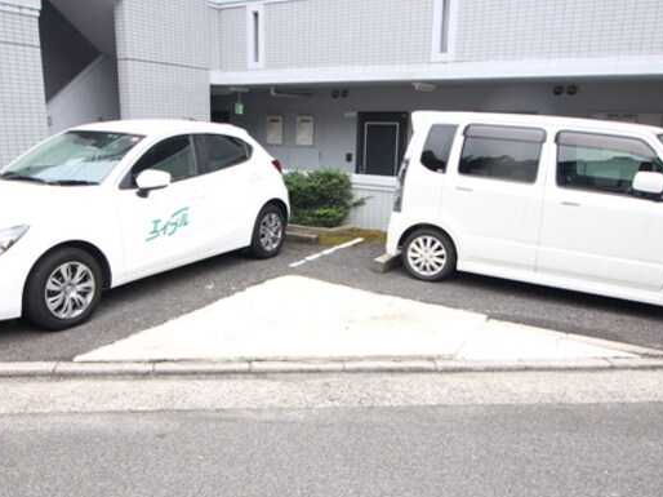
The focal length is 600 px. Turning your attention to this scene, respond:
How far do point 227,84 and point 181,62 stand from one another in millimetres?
1078

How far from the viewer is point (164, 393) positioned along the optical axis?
4336 mm

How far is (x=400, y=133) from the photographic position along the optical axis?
38.3 ft

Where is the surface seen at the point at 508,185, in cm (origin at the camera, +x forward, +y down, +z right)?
(657, -67, 188)

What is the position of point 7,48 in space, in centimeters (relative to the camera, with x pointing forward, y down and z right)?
(774, -257, -418)

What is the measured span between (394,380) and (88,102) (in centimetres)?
805

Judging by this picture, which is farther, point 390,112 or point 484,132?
point 390,112

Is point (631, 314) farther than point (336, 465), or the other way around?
point (631, 314)

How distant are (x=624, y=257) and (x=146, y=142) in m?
4.91

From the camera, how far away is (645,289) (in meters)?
6.08

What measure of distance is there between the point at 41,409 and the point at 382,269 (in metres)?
4.46

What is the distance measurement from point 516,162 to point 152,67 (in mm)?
6297

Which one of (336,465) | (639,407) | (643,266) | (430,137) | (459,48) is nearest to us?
(336,465)

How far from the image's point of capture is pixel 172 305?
6.09m

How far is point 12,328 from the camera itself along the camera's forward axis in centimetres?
529

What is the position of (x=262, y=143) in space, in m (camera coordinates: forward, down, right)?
(13.42, -2.30, -1.54)

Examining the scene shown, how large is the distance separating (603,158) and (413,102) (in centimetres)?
569

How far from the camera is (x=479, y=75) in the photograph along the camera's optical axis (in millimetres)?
9110

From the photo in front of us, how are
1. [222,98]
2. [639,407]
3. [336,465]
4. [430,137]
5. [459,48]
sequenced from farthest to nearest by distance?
[222,98] → [459,48] → [430,137] → [639,407] → [336,465]

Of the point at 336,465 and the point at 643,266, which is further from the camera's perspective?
the point at 643,266

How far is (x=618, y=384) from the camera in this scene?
15.7 ft

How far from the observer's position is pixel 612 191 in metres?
6.12

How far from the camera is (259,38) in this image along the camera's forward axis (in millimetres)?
10907
